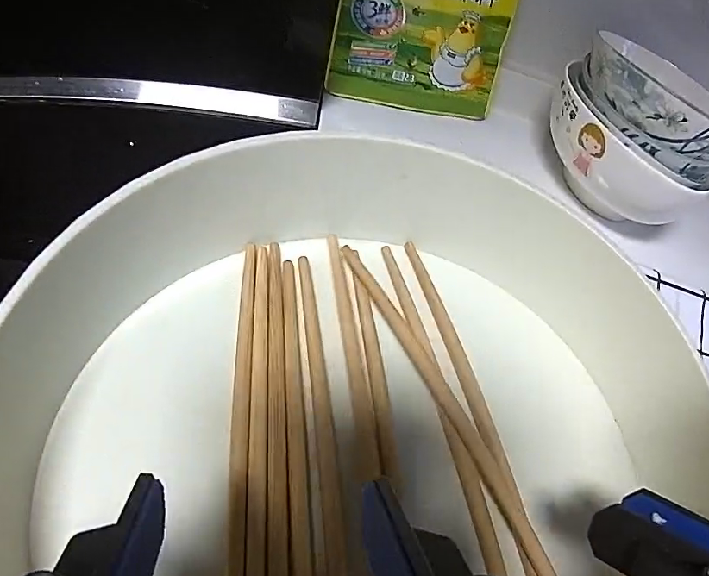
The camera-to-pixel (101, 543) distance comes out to 0.079m.
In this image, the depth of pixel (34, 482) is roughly 0.156m.
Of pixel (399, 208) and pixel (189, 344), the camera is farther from pixel (399, 208).
